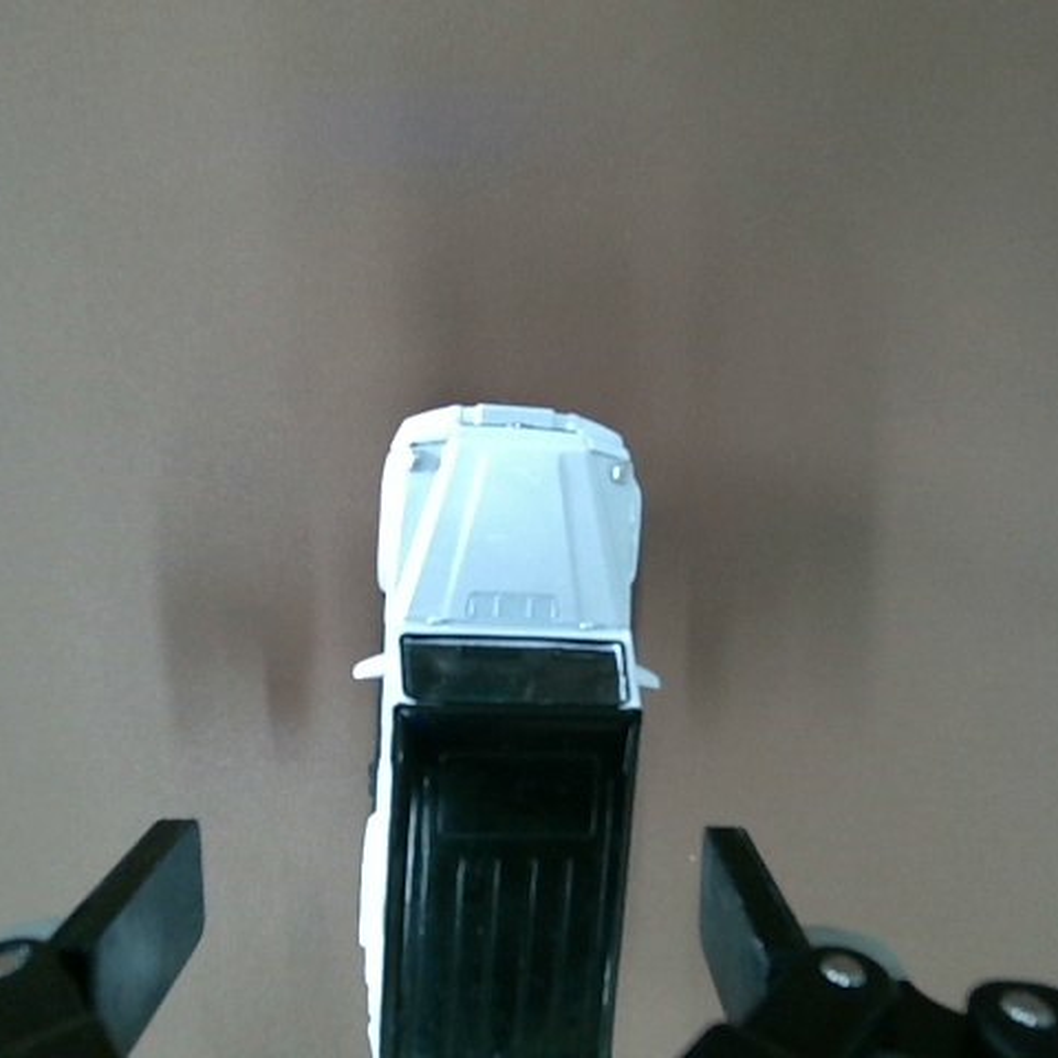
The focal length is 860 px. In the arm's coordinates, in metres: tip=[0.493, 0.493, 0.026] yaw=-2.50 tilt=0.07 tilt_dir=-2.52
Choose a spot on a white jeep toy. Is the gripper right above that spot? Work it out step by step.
White jeep toy: at (505, 772)
Where the gripper would land: (458, 842)
Error right in the picture ≈ 0.009 m
Error up in the picture ≈ 0.022 m
Picture right, in the arm's axes = (cos(yaw), sin(yaw)) = (cos(-2.50), sin(-2.50)) = (-0.801, -0.598)
Picture up, in the arm's axes = (-sin(yaw), cos(yaw)) = (0.598, -0.801)
Move = error right × picture right + error up × picture up = 0.009 × (-0.801, -0.598) + 0.022 × (0.598, -0.801) = (0.006, -0.023) m
Target = tip + move = (0.493, 0.493) + (0.006, -0.023) = (0.499, 0.470) m
Distance to move = √(0.006² + (-0.023)²) = 0.024 m
Lined up (within 0.02 m)? 0.024 ≥ 0.02, so no
